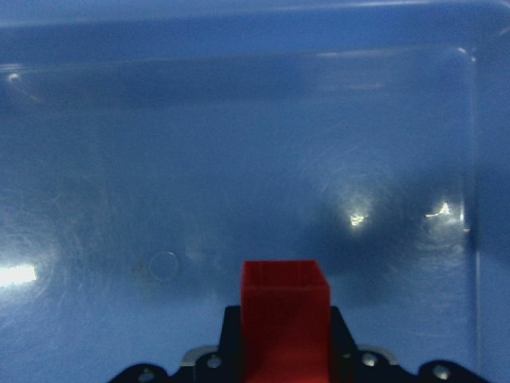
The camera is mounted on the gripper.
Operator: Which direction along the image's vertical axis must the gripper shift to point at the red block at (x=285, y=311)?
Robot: up
